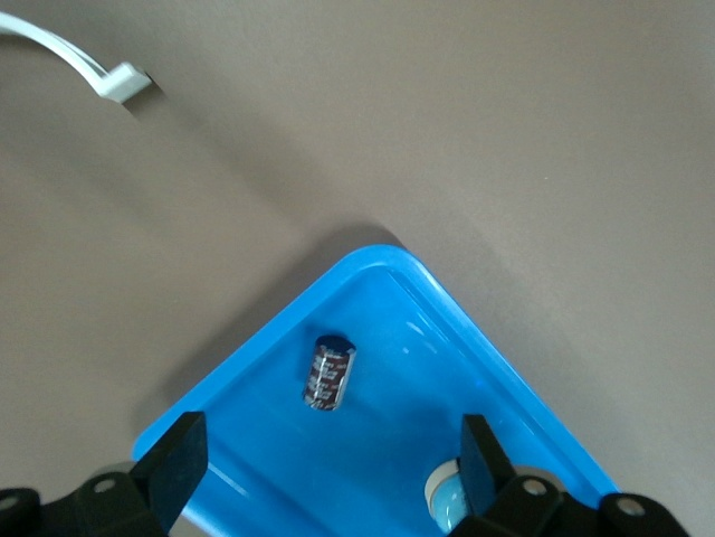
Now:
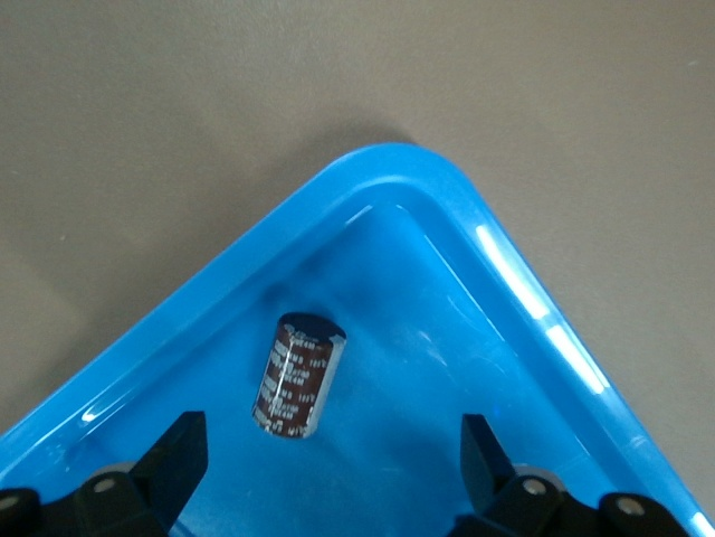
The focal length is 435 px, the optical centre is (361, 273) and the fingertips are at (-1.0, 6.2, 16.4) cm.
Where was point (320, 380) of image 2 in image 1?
[343, 376]
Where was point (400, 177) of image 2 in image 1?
[381, 262]
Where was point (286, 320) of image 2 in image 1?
[320, 341]
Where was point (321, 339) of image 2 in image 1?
[342, 352]
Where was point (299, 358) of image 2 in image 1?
[331, 364]
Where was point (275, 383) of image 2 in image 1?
[316, 379]
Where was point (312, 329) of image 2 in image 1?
[336, 345]
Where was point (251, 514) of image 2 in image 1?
[301, 459]
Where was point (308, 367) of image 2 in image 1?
[336, 369]
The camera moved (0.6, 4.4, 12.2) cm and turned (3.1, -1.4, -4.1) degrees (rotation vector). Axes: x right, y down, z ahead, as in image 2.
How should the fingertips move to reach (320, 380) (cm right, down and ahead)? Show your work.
Same point in image 1: (343, 376)
Lens distortion: small
Corrected for the turn = (343, 376) rotated by (-3.1, 1.4, 4.1) degrees = (345, 400)
Shift in x = 345 - 320 = 25 px
Pixels from centre = 345 - 361 = -16 px
Depth = (focal length * move right - pixels from centre * move ahead) / shift = (435 * 0.6 - (-16) * 12.2) / 25 = (261 - (-195.2)) / 25 = 456.2 / 25 = 18.2 cm
Right of the camera = (x - centre x) * depth / focal length = (320 - 361) * 18.2 / 435 = -1.7 cm
Down from the camera = (y - centre y) * depth / focal length = (380 - 273) * 18.2 / 435 = 4.5 cm
From the fingertips = (right, down, depth) - fingertips = (-1.7, 4.5, 18.2) - (-1.0, 6.2, 16.4) = (-0.7, -1.7, 1.8) cm
Would closing now pinch that exact spot? no
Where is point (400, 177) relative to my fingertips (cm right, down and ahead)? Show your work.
Same point in image 1: (381, 262)
Lens distortion: small
Corrected for the turn = (381, 262) rotated by (-3.1, 1.4, 4.1) degrees = (392, 287)
Shift in y = 287 - 177 = 110 px
Pixels from centre = 287 - 273 = 14 px
Depth = (focal length * move down - pixels from centre * move ahead) / shift = (435 * 4.4 - 14 * 12.2) / 110 = (1914 - 170.8) / 110 = 1743.2 / 110 = 15.8 cm
Right of the camera = (x - centre x) * depth / focal length = (400 - 361) * 15.8 / 435 = 1.4 cm
Down from the camera = (y - centre y) * depth / focal length = (177 - 273) * 15.8 / 435 = -3.5 cm
From the fingertips = (right, down, depth) - fingertips = (1.4, -3.5, 15.8) - (-1.0, 6.2, 16.4) = (2.4, -9.7, -0.6) cm
Would closing now pinch that exact spot? no
